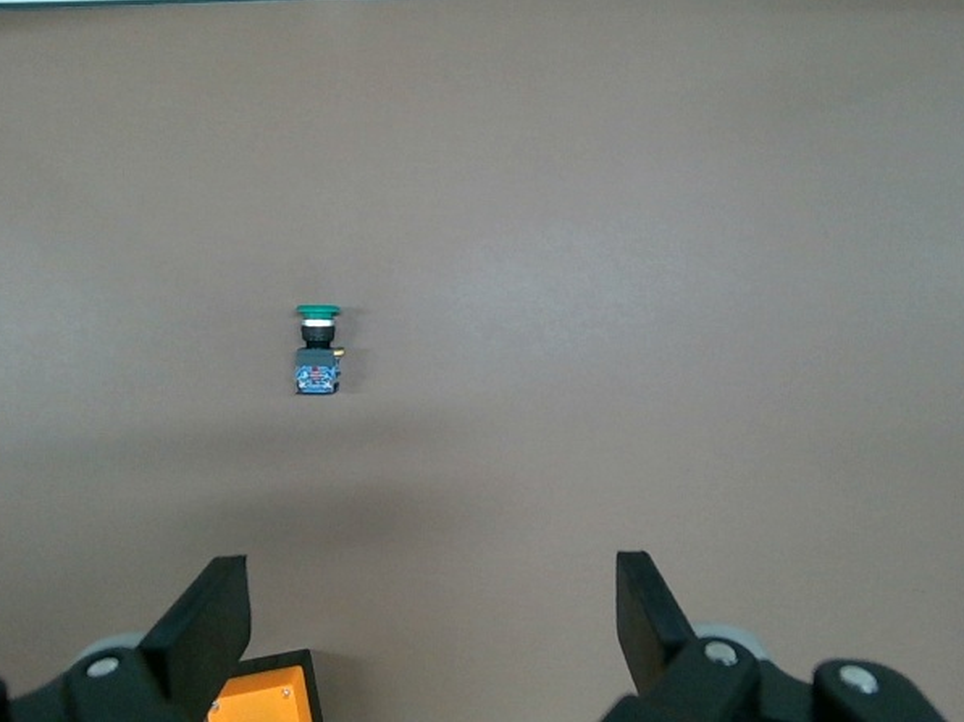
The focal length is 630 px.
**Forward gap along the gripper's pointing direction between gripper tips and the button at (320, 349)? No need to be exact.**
39 centimetres

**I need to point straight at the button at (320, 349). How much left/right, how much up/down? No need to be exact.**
12 centimetres to the left, 0 centimetres up

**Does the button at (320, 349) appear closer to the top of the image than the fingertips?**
yes

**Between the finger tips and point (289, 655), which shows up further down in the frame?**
point (289, 655)

